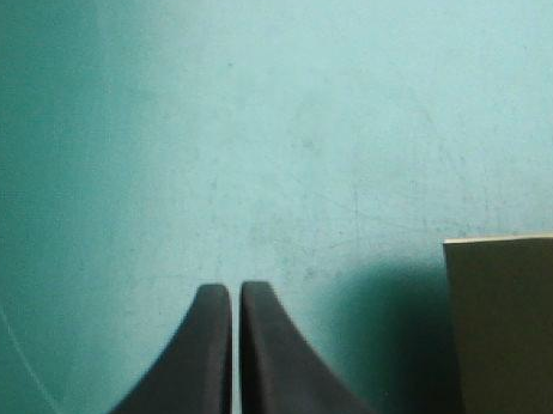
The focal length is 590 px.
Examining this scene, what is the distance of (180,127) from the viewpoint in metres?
0.358

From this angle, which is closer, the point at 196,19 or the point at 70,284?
the point at 70,284

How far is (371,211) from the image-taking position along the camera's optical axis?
1.264 ft

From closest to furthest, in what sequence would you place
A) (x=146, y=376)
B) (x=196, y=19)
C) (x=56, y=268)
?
(x=146, y=376), (x=56, y=268), (x=196, y=19)

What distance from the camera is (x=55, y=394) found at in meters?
0.303

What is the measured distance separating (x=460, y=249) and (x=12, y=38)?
0.279 metres

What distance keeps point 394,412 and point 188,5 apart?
0.923 feet

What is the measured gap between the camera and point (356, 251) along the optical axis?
375mm

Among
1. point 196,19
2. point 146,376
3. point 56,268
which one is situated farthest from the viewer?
point 196,19

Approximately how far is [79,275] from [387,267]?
0.609 ft

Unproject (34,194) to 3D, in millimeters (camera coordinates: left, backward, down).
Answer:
(135, -322, -7)

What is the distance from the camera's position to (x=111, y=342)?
1.042 ft

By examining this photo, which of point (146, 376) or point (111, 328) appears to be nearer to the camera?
point (146, 376)

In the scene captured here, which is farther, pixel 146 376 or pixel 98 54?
pixel 98 54

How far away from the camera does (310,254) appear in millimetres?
365

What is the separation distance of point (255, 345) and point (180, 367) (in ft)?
0.042

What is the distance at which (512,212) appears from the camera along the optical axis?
418mm

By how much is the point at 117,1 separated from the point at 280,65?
0.371 ft

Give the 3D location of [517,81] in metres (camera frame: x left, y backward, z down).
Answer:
(-0.176, -0.448, -0.093)

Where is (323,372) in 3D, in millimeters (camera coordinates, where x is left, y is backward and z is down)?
(-6, -86, 23)

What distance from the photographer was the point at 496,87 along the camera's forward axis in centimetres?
44.0

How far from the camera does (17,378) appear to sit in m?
0.299

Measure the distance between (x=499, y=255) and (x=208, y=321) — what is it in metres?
0.228
